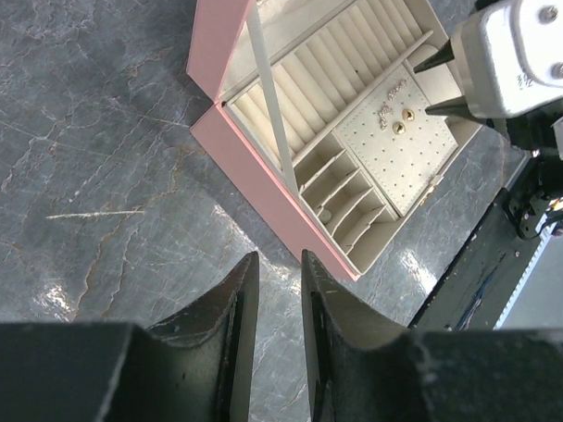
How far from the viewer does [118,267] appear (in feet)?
0.93

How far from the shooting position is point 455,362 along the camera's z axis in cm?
3.2

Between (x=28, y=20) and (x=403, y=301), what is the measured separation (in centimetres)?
43.1

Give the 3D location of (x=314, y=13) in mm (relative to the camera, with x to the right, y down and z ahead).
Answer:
(25, -150, 275)

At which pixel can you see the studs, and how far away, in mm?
(407, 115), 323 mm

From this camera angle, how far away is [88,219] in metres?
0.27

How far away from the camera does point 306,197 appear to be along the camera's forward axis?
28.6cm

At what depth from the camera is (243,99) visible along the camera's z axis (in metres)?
0.26

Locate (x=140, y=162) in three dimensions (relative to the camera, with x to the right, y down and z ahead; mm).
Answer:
(-114, -39, 292)

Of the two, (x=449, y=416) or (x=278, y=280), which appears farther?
(x=278, y=280)

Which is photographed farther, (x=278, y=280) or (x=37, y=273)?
(x=278, y=280)

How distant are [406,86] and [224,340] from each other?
1.018 ft

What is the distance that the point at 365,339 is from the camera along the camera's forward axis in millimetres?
70

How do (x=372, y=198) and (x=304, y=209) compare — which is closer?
(x=304, y=209)

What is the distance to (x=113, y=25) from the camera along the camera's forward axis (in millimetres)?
286

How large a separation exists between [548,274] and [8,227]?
67.8 centimetres

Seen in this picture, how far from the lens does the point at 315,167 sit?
288mm

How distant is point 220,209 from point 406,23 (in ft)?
0.80
